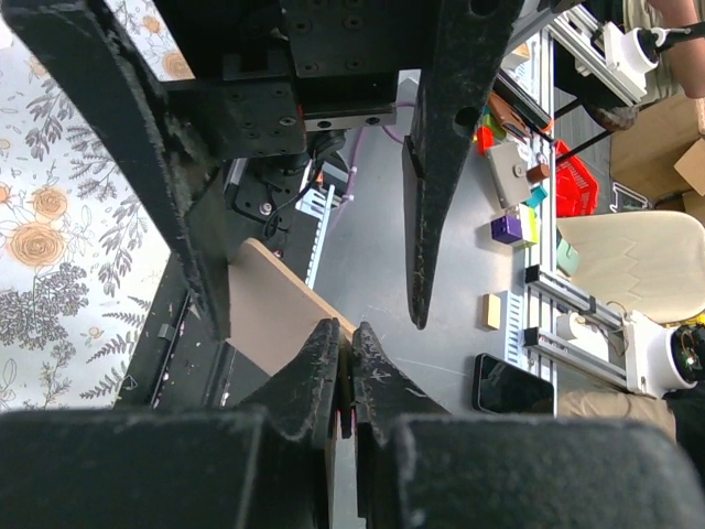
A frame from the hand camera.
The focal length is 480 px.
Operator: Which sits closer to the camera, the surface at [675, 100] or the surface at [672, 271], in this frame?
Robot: the surface at [672, 271]
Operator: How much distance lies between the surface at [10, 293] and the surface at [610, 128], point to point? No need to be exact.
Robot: Just about 1.7 meters.
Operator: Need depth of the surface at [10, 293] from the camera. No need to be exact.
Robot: I'd say 0.4 meters.
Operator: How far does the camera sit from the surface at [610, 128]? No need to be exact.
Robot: It's 1.6 meters away.
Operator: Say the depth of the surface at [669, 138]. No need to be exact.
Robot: That's 2.7 meters.
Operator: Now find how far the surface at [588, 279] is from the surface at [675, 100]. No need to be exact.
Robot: It's about 2.0 meters.
